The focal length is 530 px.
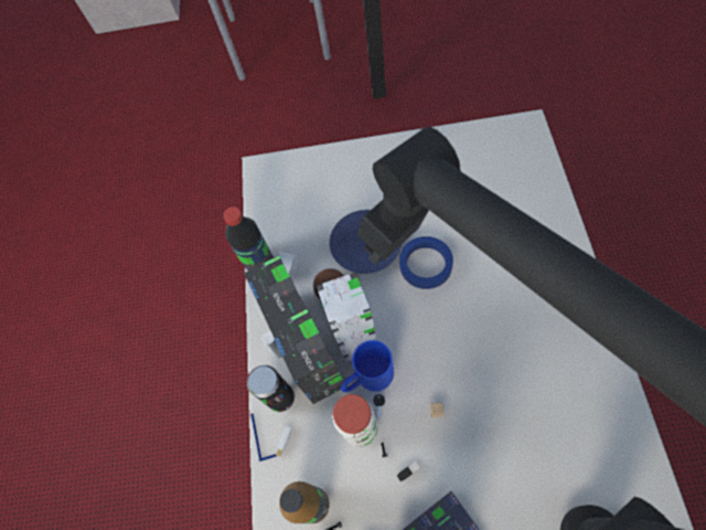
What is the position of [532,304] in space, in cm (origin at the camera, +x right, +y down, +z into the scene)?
(33.7, 7.4, 100.0)

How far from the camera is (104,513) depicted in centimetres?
158.0

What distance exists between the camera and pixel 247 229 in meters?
0.953

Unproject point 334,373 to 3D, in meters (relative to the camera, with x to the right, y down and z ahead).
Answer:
(-0.030, 0.178, 0.870)

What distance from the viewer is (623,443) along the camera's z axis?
880 millimetres

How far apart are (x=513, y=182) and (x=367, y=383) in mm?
532

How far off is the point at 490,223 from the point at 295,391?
0.603 meters

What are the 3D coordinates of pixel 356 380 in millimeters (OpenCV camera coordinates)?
(7, 205, 947)

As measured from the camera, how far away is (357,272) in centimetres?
104.6

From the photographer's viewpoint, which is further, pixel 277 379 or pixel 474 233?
pixel 277 379

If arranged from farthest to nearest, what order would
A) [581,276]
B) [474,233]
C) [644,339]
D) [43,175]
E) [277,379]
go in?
[43,175], [277,379], [474,233], [581,276], [644,339]

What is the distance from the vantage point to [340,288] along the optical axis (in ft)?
2.711

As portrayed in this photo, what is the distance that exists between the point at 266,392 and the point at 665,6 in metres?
2.385

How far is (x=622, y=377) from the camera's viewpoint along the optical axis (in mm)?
926

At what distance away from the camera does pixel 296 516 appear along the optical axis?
29.39 inches

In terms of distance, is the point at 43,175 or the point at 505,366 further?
the point at 43,175

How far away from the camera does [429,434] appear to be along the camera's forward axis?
0.918 m

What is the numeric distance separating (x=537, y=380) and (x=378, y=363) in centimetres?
28.2

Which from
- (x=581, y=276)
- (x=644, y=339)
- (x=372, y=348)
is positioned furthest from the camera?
(x=372, y=348)

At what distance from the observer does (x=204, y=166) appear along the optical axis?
6.932ft

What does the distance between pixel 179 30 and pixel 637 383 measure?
2.408m

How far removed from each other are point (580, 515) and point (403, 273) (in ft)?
1.621
